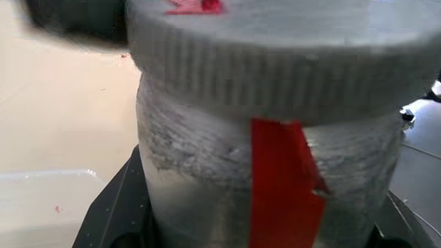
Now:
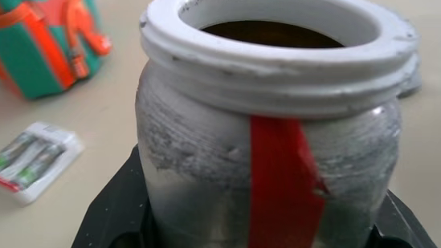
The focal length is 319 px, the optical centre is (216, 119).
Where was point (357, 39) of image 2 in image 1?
out of view
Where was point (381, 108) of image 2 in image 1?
moved
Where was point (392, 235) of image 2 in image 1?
on the gripper
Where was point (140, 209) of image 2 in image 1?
on the gripper
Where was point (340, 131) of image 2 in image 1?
moved
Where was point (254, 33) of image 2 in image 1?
out of view
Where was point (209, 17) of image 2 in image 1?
out of view
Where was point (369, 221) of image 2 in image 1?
on the gripper
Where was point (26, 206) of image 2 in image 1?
out of view
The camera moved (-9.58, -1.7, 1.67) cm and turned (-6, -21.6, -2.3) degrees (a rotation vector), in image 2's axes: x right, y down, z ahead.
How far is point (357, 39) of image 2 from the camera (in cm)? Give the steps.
Same point in image 1: out of view, so can't triangulate
Depth ≈ 6.1 cm
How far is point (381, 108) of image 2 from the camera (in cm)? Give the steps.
Same point in image 1: it moved, so can't triangulate
Depth ≈ 5.6 cm
